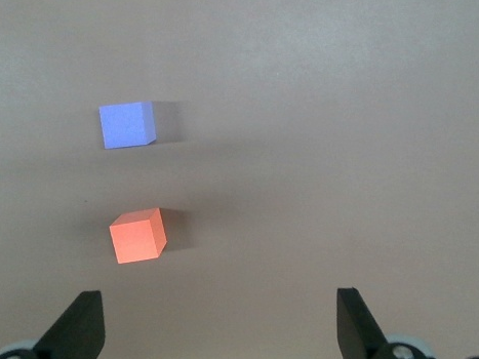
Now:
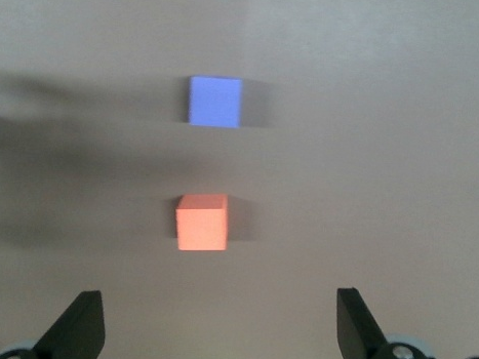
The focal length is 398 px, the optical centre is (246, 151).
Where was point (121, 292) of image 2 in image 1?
hidden
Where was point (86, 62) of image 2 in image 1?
[18, 110]
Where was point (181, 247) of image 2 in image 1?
[119, 260]
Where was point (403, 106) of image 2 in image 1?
[303, 100]
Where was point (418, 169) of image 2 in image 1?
[332, 156]
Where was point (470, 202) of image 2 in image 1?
[388, 179]
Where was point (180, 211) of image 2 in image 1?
[112, 228]
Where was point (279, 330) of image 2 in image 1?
[238, 331]
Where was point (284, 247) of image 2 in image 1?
[225, 249]
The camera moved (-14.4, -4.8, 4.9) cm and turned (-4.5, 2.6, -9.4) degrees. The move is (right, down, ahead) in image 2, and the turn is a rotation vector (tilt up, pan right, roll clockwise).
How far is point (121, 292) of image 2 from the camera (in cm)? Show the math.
Match in image 1: hidden, so can't triangulate
Depth by eye ≈ 62.9 cm
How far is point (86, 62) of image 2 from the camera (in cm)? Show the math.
Match in image 1: (18, 110)
Lens distortion: small
Without the rotation = (18, 110) rotated by (4.5, -2.6, 9.4) degrees = (3, 37)
Shift in x = 3 - 86 = -83 px
Pixels from centre = 3 - 246 = -243 px
Depth = (focal length × move right - pixels from centre × move ahead) / shift = (398 × (-14.4) - (-243) × 4.9) / (-83) = (-5731.2 - (-1190.7)) / (-83) = -4540.5 / (-83) = 54.7 cm
